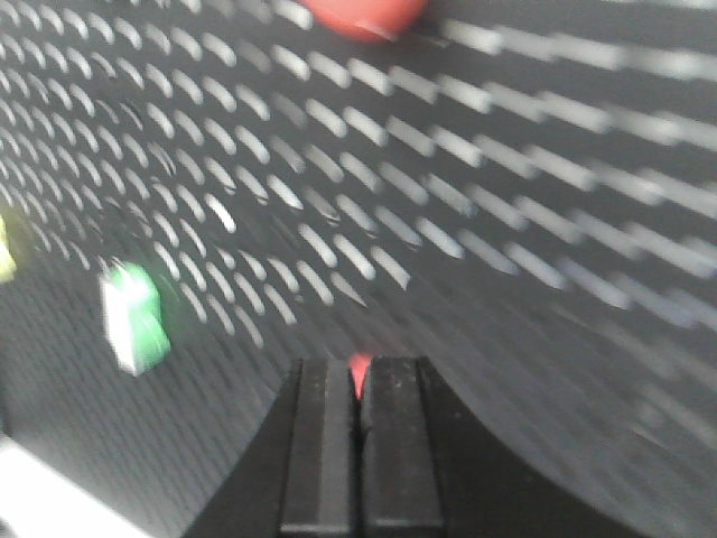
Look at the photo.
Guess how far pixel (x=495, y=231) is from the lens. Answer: Around 0.174 metres.
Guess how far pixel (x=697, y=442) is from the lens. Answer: Around 0.162 metres.
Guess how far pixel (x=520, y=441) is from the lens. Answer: Around 0.190 metres.
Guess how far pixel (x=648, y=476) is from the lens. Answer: Around 0.172 metres.
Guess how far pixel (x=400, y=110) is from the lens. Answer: Around 0.179 metres.
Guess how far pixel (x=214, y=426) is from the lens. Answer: Around 0.292 metres.
